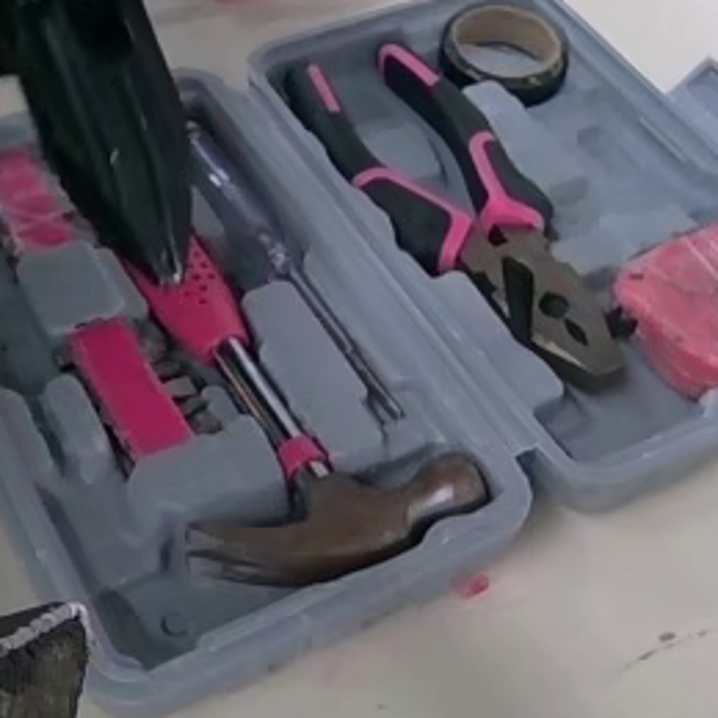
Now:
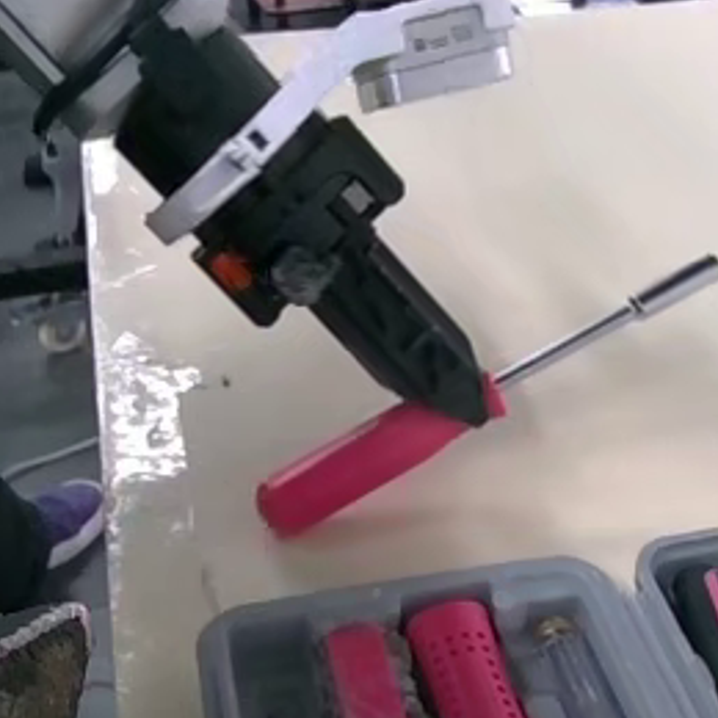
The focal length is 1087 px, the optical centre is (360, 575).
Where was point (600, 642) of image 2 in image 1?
[223, 131]
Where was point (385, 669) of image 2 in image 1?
[36, 183]
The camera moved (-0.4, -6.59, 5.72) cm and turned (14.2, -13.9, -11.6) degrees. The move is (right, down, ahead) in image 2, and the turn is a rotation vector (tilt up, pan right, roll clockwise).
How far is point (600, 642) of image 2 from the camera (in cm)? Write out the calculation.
Same point in image 1: (223, 131)
Lens distortion: small
Corrected for the turn = (223, 131) rotated by (-14.2, 13.9, 11.6) degrees = (548, 428)
Parallax in y = 428 - 642 = -214 px
Pixels from centre = 428 - 575 = -147 px
Depth = (focal length · move down - pixels from centre · move ahead) / parallax = (1087 · (-6.59) - (-147) · 5.72) / (-214) = (-7163.33 - (-840.84)) / (-214) = -6322.49 / (-214) = 29.5 cm
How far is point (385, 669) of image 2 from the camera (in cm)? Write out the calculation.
Same point in image 1: (36, 183)
Lens distortion: small
Corrected for the turn = (36, 183) rotated by (-14.2, 13.9, 11.6) degrees = (370, 449)
Parallax in y = 449 - 669 = -220 px
Pixels from centre = 449 - 575 = -126 px
Depth = (focal length · move down - pixels from centre · move ahead) / parallax = (1087 · (-6.59) - (-126) · 5.72) / (-220) = (-7163.33 - (-720.72)) / (-220) = -6442.61 / (-220) = 29.3 cm
